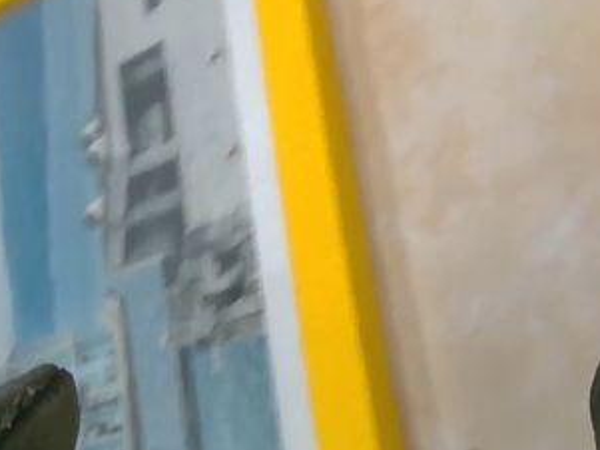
[request] Would pixel column 86, row 144 be farther from the viewpoint than pixel column 226, row 397?
[reply] yes
[request] How far is pixel column 347, row 60 from where the picture was taken?
[reply] approx. 31.0 centimetres
[request] How far is pixel column 78, row 355 from me, looking through this camera?
[reply] approx. 33.5 centimetres
[request] How far apart are pixel column 86, row 144 and pixel column 226, row 397 in real space, point to point?
[reply] approx. 13.1 centimetres
[request] Can you tell how far pixel column 282, row 112 is from the camera?
[reply] approx. 30.3 centimetres
[request] Checking: how far is pixel column 347, row 60 from pixel column 282, row 112?
[reply] approx. 3.1 centimetres
[request] Range to pixel column 369, row 46?
[reply] approx. 30.7 centimetres
[request] How far off is pixel column 413, row 371 from whoever took this picture?
[reply] approx. 26.4 centimetres
